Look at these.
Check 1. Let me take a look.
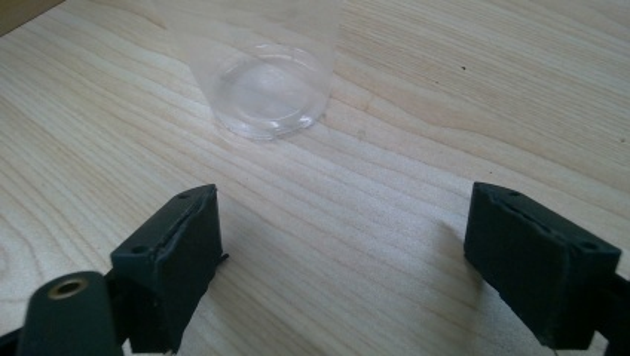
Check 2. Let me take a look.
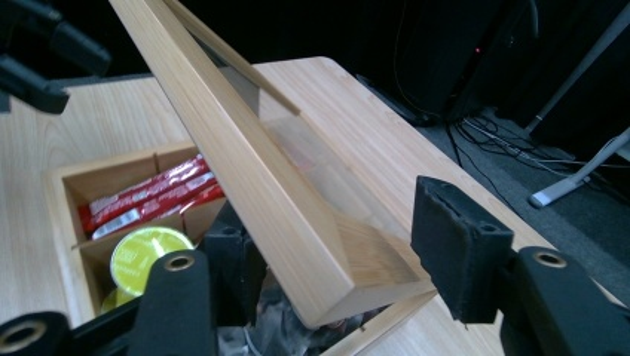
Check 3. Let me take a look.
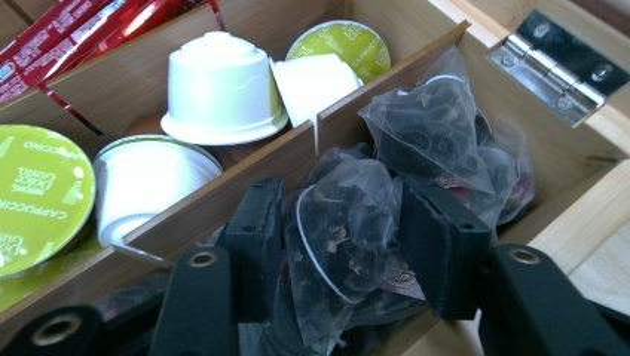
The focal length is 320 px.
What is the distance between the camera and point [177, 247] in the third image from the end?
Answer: approximately 6.3 centimeters
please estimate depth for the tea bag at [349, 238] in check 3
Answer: approximately 9.7 centimeters
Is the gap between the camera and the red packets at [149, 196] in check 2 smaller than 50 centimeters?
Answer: yes
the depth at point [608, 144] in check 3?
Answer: approximately 10.1 centimeters
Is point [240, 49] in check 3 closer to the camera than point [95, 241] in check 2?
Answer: yes
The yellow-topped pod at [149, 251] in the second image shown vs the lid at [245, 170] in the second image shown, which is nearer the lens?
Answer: the lid
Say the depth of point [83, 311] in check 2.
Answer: approximately 18.6 centimeters
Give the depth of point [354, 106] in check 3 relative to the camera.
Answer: approximately 11.0 centimeters
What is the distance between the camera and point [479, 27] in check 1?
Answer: approximately 15.6 centimeters
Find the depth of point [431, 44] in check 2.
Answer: approximately 149.4 centimeters
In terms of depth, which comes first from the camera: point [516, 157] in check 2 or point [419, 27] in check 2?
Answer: point [419, 27] in check 2
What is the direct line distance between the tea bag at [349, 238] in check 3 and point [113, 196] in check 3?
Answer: approximately 8.3 centimeters
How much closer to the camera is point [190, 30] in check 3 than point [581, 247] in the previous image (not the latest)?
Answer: 123.1 centimeters
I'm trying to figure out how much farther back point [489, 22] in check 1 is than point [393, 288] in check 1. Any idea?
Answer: approximately 6.1 centimeters
